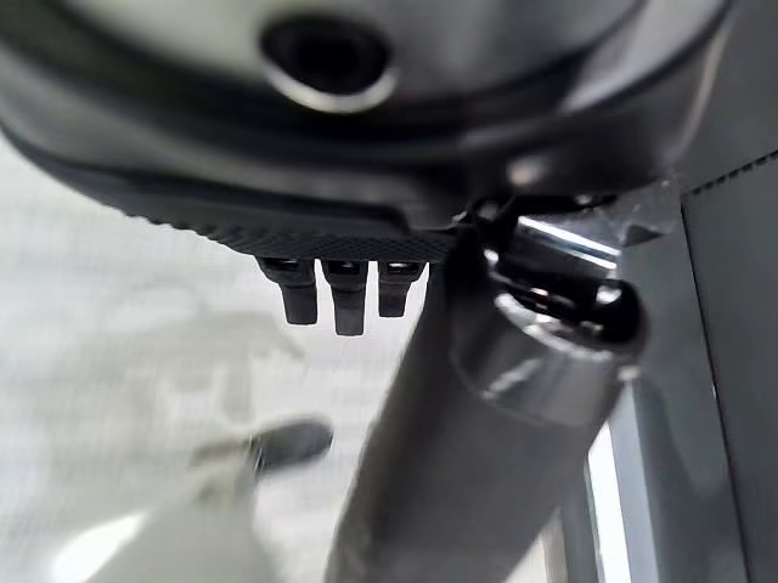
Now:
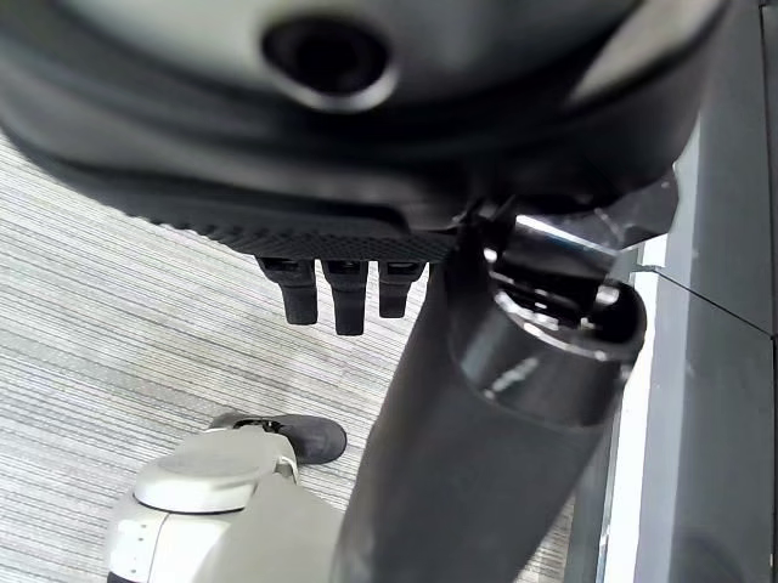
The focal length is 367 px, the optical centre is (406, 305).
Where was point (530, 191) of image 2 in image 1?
on the gripper
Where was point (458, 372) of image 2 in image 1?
on the gripper
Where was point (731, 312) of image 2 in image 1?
hidden
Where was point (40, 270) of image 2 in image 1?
out of view
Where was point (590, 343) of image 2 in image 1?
on the gripper
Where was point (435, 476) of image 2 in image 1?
on the gripper
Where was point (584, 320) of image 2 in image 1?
on the gripper
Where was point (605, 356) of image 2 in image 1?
on the gripper
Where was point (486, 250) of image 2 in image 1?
on the gripper
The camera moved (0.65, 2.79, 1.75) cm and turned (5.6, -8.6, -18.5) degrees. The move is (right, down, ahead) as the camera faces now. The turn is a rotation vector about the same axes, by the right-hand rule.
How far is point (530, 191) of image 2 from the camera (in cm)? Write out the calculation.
Same point in image 1: it moves with the camera, so can't triangulate
Depth ≈ 6.4 cm
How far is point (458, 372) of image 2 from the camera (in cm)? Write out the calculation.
Same point in image 1: it moves with the camera, so can't triangulate
Depth ≈ 7.1 cm
